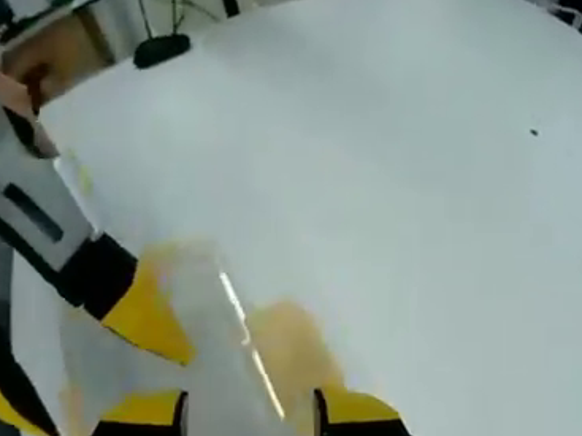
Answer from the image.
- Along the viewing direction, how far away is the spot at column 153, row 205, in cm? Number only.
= 29.4
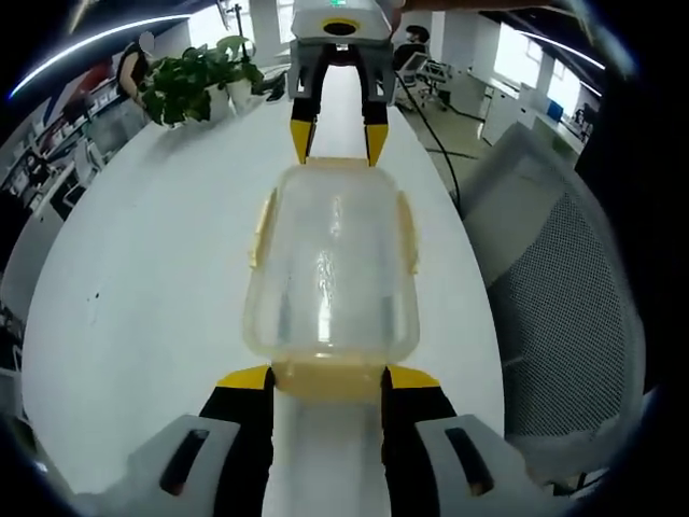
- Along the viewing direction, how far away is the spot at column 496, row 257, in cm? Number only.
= 26.3
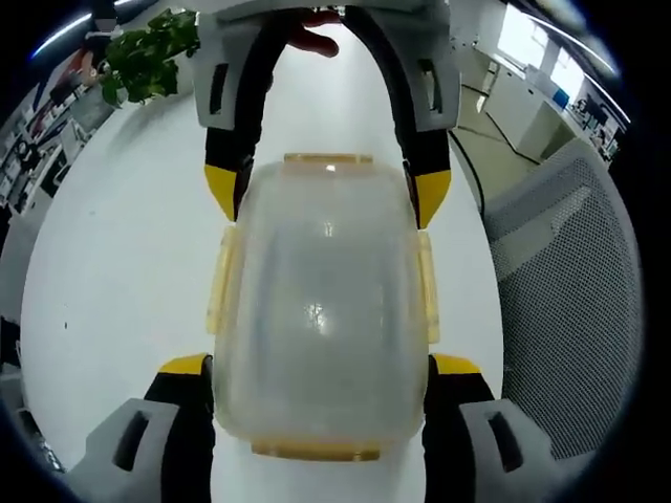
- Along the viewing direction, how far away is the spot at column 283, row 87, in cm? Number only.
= 33.7
